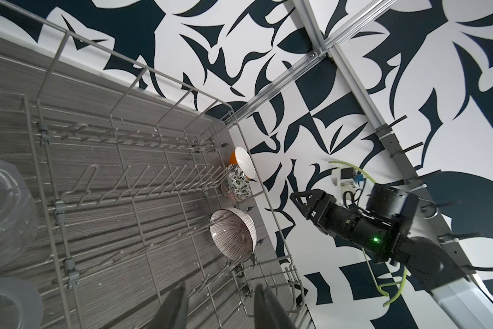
Current distance from fingertips to the rack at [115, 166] (cm)? Digits only. Answer: 38.2
